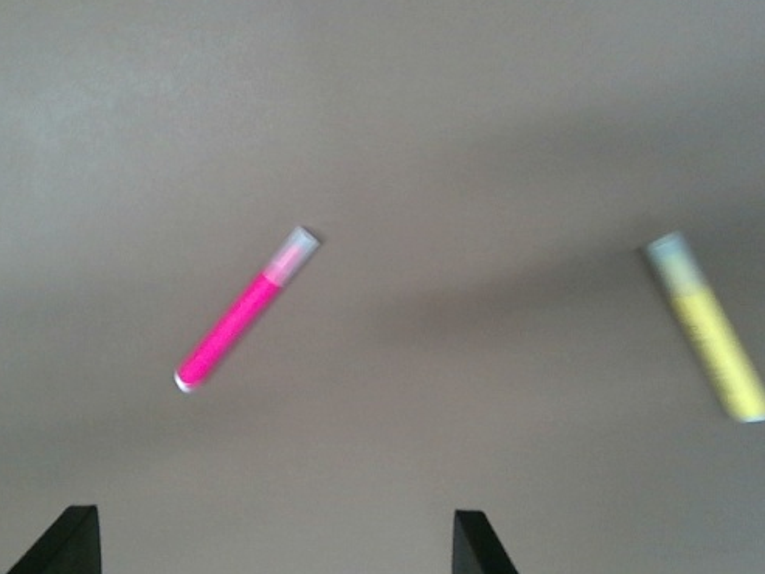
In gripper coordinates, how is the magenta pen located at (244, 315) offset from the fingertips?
Left 1.4in; up 1.1in; forward 8.6in.
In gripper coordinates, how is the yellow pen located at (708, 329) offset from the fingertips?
Right 9.6in; up 0.9in; forward 7.7in.
